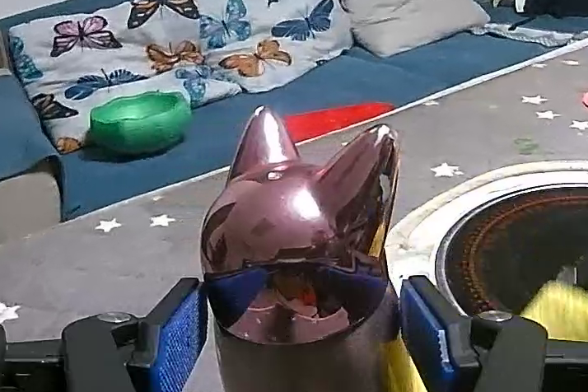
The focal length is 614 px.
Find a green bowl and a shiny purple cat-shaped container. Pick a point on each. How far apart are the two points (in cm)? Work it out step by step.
Green bowl: at (139, 123), depth ~ 141.8 cm
Shiny purple cat-shaped container: at (302, 247), depth ~ 13.1 cm
Gap in the image plane ~ 39.7 cm
Depth gap = 141.8 - 13.1 = 128.7 cm
Straight-line distance = sqrt(gap in the image plane**2 + depth gap**2) = sqrt(39.7**2 + 128.7**2) = 134.7 cm
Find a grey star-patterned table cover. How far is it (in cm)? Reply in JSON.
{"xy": [467, 132], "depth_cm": 62.3}
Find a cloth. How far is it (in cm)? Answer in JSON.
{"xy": [572, 315], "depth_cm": 17.6}
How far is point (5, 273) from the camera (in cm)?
47.1
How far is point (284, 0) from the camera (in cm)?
199.1
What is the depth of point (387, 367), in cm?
14.8
